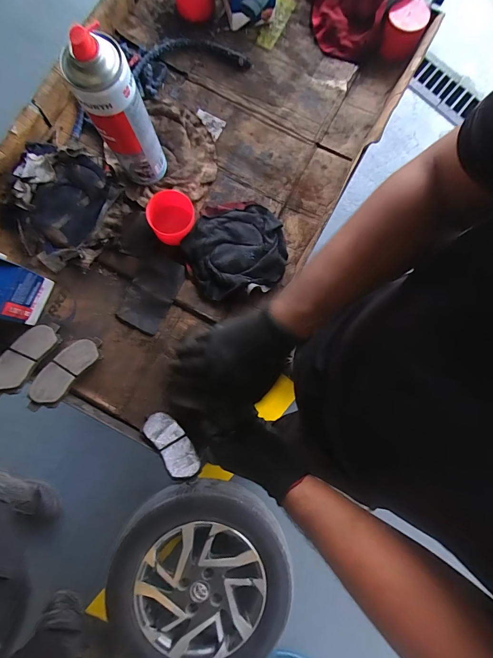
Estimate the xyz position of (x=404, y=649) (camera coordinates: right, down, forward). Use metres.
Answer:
(0.132, 0.267, 0.284)

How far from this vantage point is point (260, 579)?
3.634 feet

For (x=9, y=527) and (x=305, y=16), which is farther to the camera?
(x=9, y=527)

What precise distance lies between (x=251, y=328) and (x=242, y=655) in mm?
1261

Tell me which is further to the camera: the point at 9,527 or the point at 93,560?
the point at 93,560

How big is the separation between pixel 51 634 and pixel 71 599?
0.444 ft

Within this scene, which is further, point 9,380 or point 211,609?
point 211,609

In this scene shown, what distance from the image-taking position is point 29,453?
1370 mm

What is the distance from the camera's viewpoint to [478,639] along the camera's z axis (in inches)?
9.97

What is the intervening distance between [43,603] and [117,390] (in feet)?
3.958

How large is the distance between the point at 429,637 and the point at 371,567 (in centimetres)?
6.0

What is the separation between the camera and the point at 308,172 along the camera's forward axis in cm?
54.9

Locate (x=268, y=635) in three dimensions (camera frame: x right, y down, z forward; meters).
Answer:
(0.073, 1.005, 1.117)

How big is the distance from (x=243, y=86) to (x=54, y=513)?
1.497 metres

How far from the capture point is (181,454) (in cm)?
45.6

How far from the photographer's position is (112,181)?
532mm

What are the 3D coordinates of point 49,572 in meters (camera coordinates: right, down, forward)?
(-0.711, 0.878, 1.229)

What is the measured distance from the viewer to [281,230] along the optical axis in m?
0.527

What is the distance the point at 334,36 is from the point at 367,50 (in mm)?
60

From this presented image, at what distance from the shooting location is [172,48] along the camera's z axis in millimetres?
574

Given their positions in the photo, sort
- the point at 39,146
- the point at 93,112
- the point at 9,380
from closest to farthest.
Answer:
the point at 93,112, the point at 9,380, the point at 39,146

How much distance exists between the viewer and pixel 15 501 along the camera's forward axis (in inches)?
47.32

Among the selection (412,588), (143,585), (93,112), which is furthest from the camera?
(143,585)
